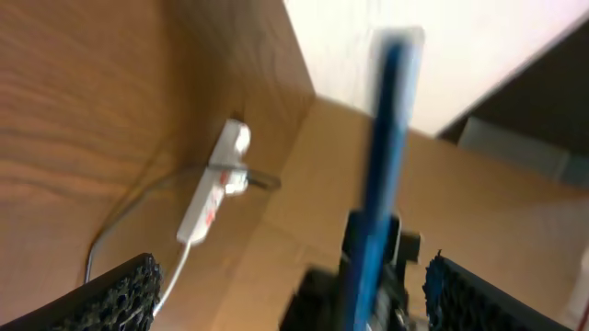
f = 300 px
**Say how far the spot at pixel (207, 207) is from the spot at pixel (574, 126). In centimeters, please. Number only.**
76.6

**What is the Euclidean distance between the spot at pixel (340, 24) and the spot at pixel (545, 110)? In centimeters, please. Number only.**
48.6

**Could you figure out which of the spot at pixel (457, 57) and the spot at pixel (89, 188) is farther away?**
spot at pixel (457, 57)

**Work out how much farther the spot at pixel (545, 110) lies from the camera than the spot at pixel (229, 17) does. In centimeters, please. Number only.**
25.0

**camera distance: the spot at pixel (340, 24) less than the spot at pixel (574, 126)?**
yes

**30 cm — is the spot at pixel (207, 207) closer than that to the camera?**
no

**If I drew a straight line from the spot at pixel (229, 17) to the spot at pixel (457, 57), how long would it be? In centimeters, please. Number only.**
32.3

